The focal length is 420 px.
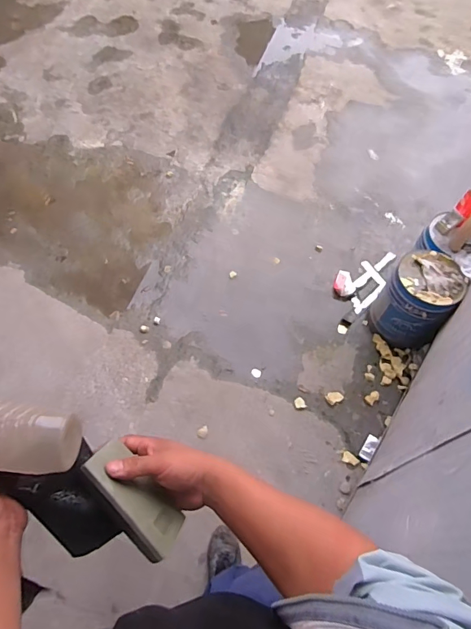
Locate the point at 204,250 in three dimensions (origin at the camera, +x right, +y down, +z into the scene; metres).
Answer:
(-0.151, -0.314, 2.041)

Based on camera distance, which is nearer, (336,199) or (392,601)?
(392,601)

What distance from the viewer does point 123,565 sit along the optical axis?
1.244 meters

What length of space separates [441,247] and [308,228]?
2.179 ft

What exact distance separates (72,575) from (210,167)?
1976 mm

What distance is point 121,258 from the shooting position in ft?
6.447

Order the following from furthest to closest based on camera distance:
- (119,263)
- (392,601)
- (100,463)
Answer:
(119,263) > (100,463) > (392,601)

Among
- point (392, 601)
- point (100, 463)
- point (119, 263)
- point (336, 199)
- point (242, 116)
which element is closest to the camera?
point (392, 601)

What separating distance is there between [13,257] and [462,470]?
1.957 m

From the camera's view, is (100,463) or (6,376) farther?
(6,376)

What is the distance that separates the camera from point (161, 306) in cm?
185.9

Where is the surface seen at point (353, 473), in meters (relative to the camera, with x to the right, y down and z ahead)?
(0.426, 0.572, 1.500)

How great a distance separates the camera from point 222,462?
472 millimetres

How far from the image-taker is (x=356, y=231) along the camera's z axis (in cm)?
213.7

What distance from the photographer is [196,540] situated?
126.8 centimetres

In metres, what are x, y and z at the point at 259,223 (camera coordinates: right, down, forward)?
(0.125, -0.473, 2.162)

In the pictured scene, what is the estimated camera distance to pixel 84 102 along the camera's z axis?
8.305 feet

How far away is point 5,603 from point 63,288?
5.421 ft

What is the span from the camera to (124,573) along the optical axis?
1.235 metres

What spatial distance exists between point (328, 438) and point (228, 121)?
77.23 inches

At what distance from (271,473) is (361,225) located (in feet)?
4.402

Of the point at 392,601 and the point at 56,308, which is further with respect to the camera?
the point at 56,308

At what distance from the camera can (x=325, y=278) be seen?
6.480ft
